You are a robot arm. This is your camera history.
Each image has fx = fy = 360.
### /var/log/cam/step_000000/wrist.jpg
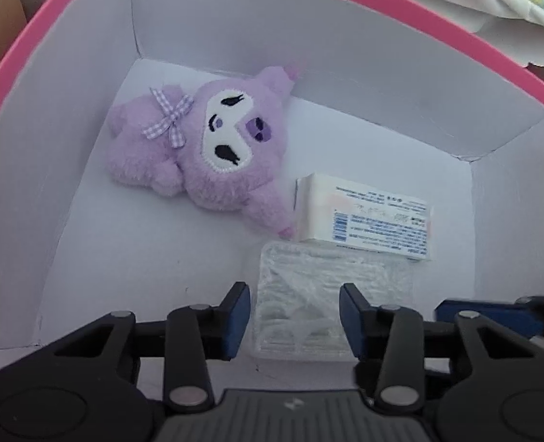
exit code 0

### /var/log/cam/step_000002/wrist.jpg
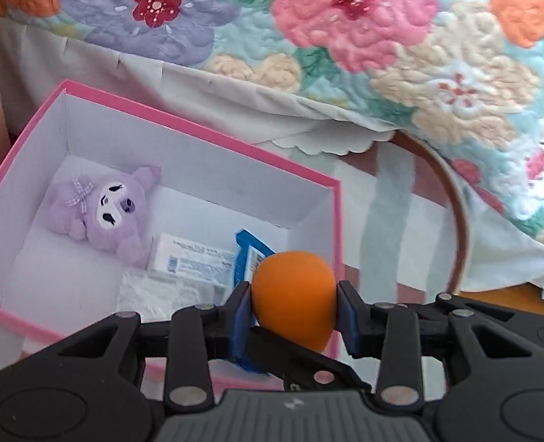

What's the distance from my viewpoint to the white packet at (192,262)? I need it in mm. 333 millimetres.
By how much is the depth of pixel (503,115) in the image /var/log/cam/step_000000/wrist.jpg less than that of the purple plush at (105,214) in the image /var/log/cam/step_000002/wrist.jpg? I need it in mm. 103 millimetres.
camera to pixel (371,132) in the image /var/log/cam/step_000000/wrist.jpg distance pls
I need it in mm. 246 millimetres.
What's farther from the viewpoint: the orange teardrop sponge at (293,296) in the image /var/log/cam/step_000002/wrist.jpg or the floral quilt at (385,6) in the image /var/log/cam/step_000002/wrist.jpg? The floral quilt.
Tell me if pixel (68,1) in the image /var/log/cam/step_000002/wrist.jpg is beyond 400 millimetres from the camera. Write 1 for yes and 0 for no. 0
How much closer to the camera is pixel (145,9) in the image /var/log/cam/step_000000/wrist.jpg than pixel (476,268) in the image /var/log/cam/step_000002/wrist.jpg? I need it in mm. 319 millimetres.
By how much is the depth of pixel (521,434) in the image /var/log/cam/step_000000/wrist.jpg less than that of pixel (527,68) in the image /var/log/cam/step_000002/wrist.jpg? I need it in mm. 203 millimetres.
